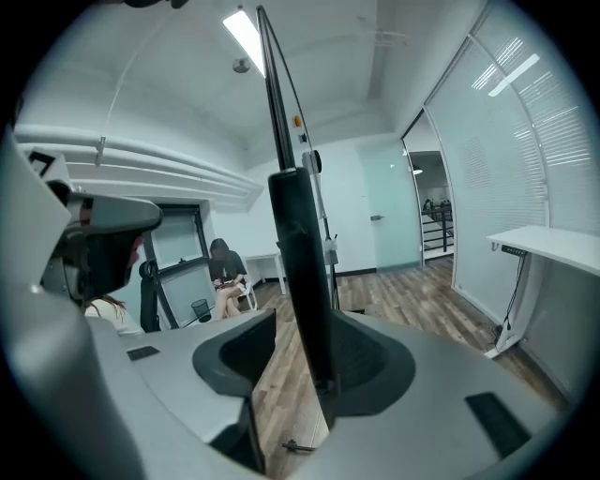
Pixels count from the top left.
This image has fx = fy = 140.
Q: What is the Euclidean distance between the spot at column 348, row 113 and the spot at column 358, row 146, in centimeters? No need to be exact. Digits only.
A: 78
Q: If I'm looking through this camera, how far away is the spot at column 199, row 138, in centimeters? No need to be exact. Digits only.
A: 172
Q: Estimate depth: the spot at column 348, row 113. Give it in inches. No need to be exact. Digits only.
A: 84
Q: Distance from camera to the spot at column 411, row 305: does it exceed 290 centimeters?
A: nope
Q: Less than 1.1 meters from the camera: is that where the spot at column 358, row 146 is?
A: nope
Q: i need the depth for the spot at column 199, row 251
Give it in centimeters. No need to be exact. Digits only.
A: 209
